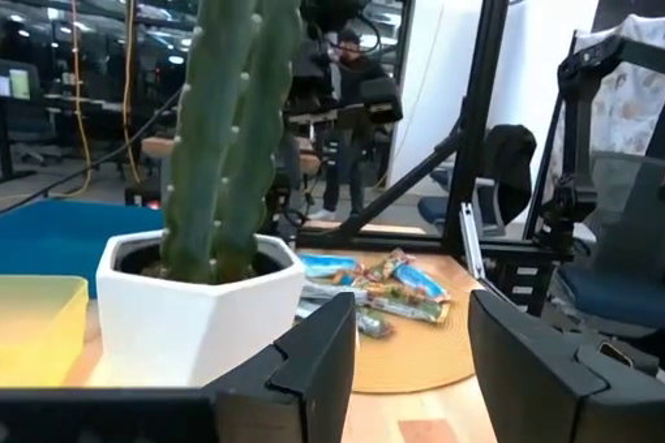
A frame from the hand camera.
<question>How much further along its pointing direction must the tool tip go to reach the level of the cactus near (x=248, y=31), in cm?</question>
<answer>17.8</answer>
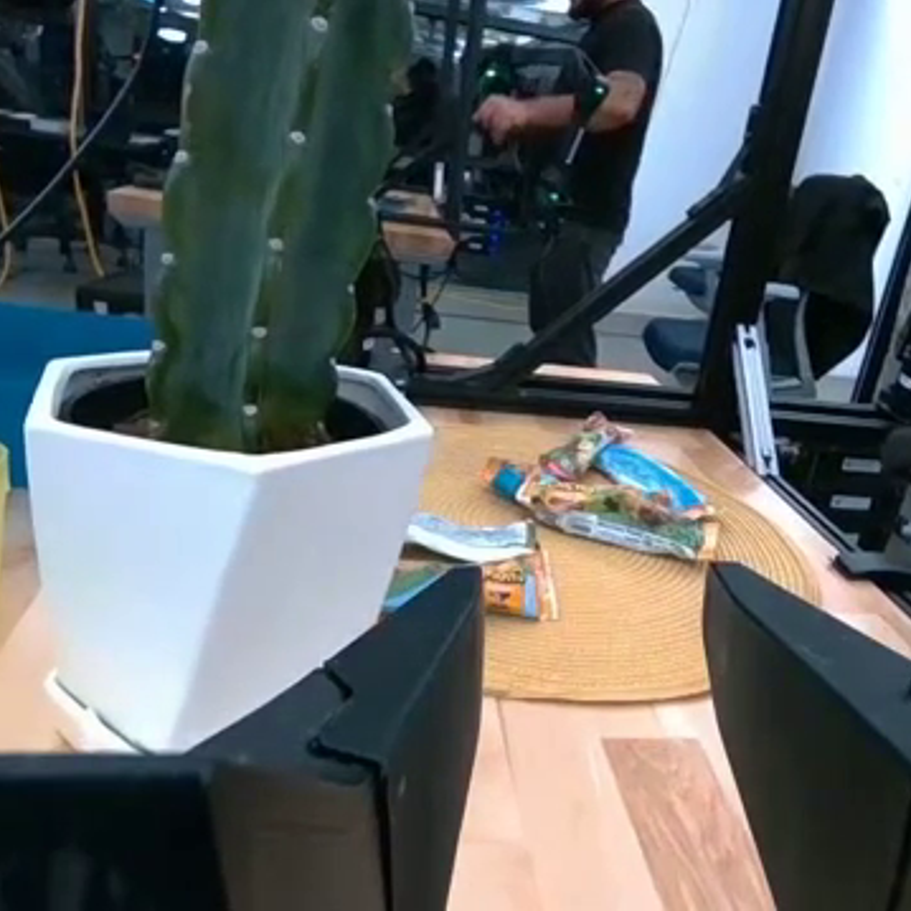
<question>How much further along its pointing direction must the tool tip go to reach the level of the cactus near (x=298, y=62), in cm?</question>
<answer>17.2</answer>
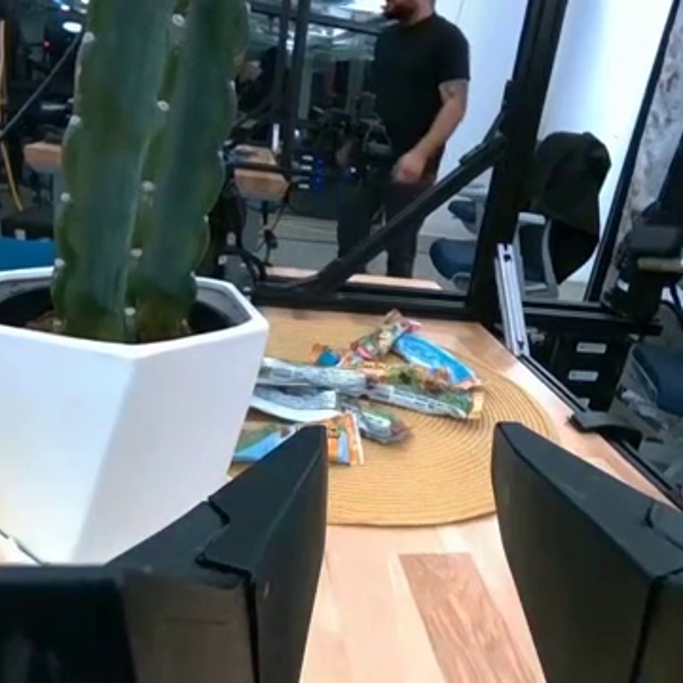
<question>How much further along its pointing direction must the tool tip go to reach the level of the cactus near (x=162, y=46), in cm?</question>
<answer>17.0</answer>
